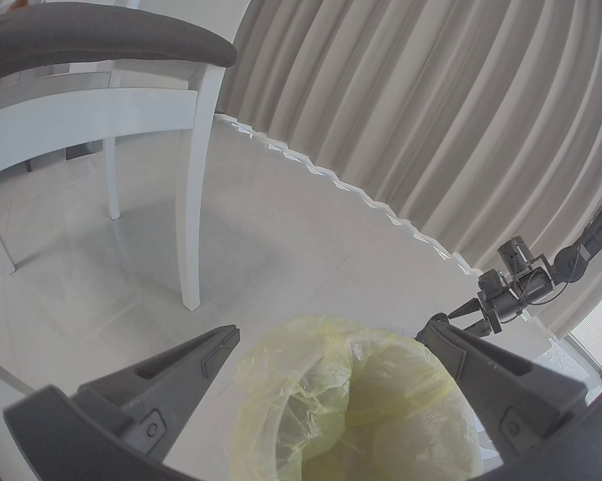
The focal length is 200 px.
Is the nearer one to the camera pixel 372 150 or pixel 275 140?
pixel 372 150

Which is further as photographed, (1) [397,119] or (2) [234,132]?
(2) [234,132]

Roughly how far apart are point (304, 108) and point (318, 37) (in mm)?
534

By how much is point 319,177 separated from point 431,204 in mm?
717

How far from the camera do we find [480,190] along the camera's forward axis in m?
0.840

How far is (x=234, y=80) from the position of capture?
4.868 feet

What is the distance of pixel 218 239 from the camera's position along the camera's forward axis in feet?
1.930

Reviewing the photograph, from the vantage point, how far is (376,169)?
3.888ft

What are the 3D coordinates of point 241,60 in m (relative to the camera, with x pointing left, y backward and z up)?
(0.561, -1.368, 1.523)

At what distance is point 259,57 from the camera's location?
49.42 inches

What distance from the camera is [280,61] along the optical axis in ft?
3.897

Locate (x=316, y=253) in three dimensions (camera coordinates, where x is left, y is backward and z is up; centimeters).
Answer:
(-5.2, -69.0, -4.4)

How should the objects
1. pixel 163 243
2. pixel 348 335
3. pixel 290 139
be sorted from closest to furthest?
pixel 348 335 < pixel 163 243 < pixel 290 139

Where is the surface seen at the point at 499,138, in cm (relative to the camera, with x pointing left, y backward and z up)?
(-102.1, -69.1, 52.6)

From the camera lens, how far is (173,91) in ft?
0.481

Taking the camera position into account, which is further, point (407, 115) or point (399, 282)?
point (407, 115)

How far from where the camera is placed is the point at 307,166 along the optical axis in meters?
1.385

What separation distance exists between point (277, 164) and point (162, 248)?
0.895 meters

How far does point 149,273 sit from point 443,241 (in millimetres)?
1374

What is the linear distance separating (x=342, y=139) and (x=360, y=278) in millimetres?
978

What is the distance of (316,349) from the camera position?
0.183 m

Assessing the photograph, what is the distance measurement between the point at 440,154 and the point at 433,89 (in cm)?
36.5

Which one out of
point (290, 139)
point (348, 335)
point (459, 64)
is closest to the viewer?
point (348, 335)
